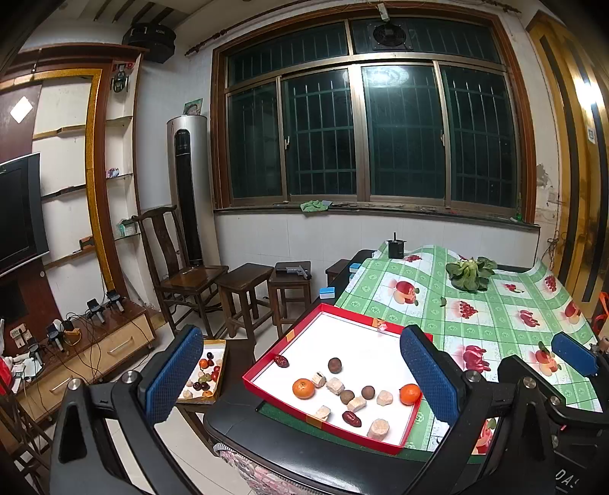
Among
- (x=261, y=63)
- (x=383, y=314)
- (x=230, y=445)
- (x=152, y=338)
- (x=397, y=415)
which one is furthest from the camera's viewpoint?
(x=261, y=63)

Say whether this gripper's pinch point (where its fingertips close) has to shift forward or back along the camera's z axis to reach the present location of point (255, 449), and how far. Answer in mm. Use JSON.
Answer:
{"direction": "forward", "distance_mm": 95}

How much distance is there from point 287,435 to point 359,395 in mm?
125

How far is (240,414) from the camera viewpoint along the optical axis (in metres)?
0.28

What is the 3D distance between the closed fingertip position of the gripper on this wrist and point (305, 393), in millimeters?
237

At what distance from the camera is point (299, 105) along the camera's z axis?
1.65 metres

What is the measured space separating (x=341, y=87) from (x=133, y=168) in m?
1.71

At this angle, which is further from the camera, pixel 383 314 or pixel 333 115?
pixel 333 115

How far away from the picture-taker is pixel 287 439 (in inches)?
9.58

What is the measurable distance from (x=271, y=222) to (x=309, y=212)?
1.124ft

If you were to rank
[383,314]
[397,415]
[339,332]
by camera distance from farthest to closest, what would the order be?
[383,314]
[339,332]
[397,415]

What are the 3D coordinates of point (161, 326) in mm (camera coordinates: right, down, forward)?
(-1188, 584, 1675)

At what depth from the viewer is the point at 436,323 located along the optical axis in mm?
468

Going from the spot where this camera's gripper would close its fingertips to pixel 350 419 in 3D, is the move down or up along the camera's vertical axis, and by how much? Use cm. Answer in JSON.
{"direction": "down", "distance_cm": 18.3}

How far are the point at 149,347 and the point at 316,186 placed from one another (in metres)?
1.83

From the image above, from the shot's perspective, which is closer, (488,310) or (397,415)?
(397,415)

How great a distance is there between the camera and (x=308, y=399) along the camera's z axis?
1.008 ft

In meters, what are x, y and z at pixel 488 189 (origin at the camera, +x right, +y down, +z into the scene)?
(1.376, -0.501, 1.266)

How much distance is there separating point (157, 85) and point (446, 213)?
8.705ft

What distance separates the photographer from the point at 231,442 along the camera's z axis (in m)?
0.24

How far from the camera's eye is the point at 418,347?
0.09 meters

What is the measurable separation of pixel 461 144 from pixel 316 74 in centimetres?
126.0

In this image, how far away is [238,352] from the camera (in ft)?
2.62

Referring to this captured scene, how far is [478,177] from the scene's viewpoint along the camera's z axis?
1283mm

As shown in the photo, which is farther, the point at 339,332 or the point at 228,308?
the point at 228,308

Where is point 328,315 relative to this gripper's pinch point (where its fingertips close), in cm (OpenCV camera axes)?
(5.9, 9.4, 37.8)

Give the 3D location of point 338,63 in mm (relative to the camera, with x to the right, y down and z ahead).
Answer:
(271, -1449, 1289)
